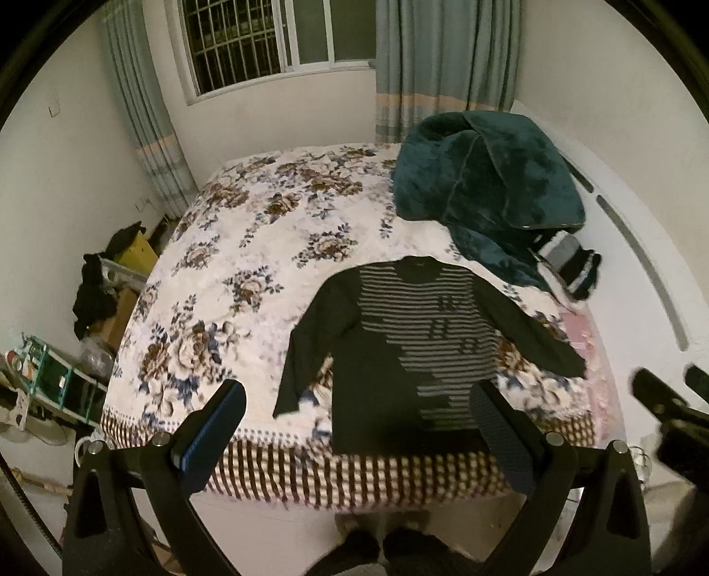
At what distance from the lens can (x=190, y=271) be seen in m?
1.03

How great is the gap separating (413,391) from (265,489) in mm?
497

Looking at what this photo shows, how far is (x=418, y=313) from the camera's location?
2.934 feet

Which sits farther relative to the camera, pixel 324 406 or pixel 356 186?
pixel 356 186

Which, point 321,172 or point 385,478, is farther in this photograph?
point 321,172

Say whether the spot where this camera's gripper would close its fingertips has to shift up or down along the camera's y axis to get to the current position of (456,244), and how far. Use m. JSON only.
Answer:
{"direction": "up", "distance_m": 0.263}

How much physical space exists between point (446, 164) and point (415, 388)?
96.5cm

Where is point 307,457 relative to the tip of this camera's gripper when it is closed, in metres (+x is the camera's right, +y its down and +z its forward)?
(-0.137, 0.376, 0.480)

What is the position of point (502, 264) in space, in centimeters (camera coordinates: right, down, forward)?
(57.6, -14.2, 99.1)

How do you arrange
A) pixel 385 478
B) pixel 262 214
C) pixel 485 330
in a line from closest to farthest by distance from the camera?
pixel 385 478 < pixel 485 330 < pixel 262 214

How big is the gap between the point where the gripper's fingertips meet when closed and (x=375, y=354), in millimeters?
692

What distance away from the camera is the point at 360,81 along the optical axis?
4.747 feet

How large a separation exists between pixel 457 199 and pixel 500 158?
0.983 feet

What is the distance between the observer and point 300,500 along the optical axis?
0.54 metres

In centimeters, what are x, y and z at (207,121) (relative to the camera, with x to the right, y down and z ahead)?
(-122.3, -142.1, 157.2)

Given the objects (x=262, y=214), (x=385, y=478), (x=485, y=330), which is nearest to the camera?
(x=385, y=478)

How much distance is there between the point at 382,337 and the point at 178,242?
115.1 centimetres

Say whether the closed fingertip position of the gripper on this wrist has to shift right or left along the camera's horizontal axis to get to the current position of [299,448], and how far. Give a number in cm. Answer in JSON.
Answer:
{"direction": "left", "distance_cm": 16.0}

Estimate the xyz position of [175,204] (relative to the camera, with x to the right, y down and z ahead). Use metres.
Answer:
(-1.666, -0.856, 1.918)

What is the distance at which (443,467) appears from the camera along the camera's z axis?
23.64 inches

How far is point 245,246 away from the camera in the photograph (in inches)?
43.36

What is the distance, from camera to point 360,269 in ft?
3.30

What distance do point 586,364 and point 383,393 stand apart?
0.81 meters

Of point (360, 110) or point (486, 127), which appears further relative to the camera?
point (360, 110)

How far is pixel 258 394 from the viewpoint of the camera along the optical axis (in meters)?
0.72

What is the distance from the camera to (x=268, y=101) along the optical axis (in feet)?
5.03

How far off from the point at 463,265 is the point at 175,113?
7.917 ft
